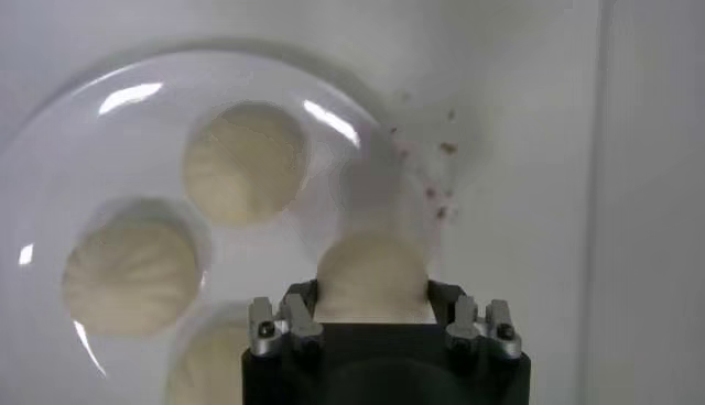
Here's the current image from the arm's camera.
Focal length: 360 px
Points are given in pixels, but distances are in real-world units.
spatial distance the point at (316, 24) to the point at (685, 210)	31.9 cm
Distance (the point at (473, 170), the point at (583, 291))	14.0 cm
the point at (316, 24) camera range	29.1 cm
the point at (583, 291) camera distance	30.6 cm
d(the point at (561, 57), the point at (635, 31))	6.0 cm
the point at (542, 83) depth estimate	29.8 cm
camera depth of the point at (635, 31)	29.0 cm
